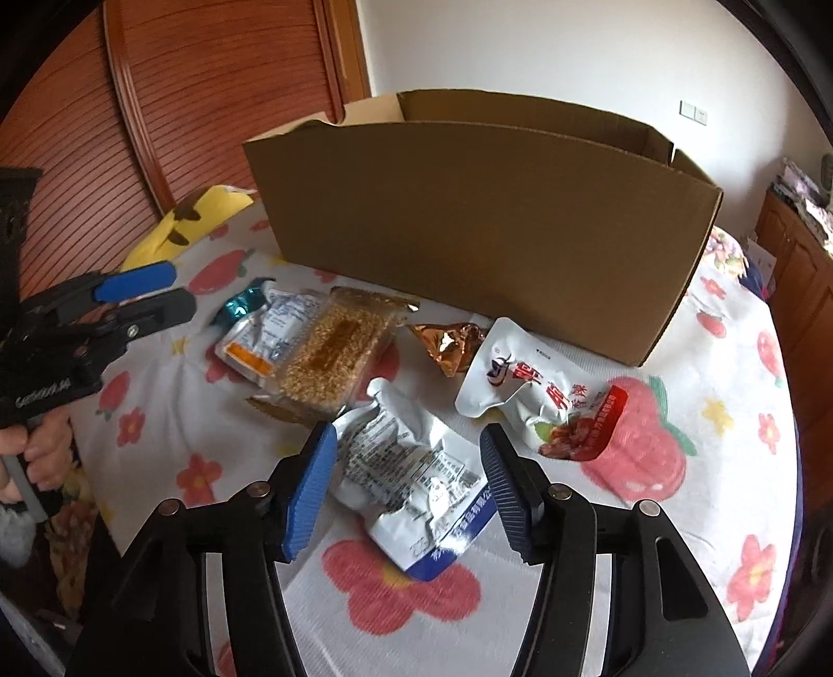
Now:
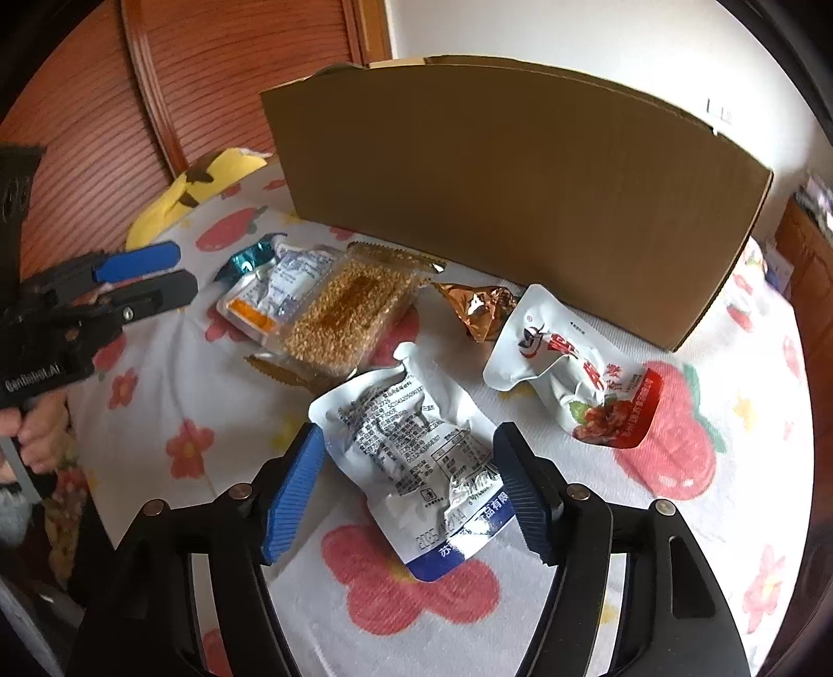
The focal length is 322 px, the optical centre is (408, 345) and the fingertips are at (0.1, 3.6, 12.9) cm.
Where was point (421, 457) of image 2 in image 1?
[402, 480]
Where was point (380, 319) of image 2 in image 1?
[363, 359]
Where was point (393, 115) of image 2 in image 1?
[366, 170]
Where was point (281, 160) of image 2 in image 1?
[265, 207]
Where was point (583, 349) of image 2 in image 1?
[549, 373]
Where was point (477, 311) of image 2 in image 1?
[448, 348]
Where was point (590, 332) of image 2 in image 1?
[555, 357]
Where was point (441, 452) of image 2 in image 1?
[418, 473]
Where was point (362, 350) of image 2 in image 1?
[349, 389]
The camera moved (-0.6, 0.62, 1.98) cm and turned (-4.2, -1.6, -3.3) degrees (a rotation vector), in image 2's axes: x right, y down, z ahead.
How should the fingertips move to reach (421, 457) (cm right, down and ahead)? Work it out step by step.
Same point in image 1: (402, 480)
Lens distortion: small
Corrected for the turn = (402, 480) rotated by (4.2, 1.6, 3.3) degrees = (404, 453)
Shift in x = 404 - 421 = -17 px
Pixels from centre = 404 - 408 = -4 px
Depth = (focal length * move right - pixels from centre * move ahead) / shift = (322 * (-0.6) - (-4) * 1.98) / (-17) = (-193.2 - (-7.92)) / (-17) = -185.28 / (-17) = 10.9 cm
Right of the camera ~ 0.5 cm
Down from the camera ~ 4.0 cm
From the fingertips = (right, down, depth) - fingertips = (0.5, 4.0, 10.9) - (0.1, 3.6, 12.9) = (0.4, 0.4, -2.0) cm
Between the fingers? yes
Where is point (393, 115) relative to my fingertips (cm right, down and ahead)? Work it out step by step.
Same point in image 1: (366, 170)
Lens distortion: too large to triangulate
Depth ~ 13.4 cm
Right of the camera ~ -0.7 cm
Down from the camera ~ -11.7 cm
From the fingertips = (right, down, depth) - fingertips = (-0.7, -11.7, 13.4) - (0.1, 3.6, 12.9) = (-0.8, -15.3, 0.5) cm
Between the fingers? no
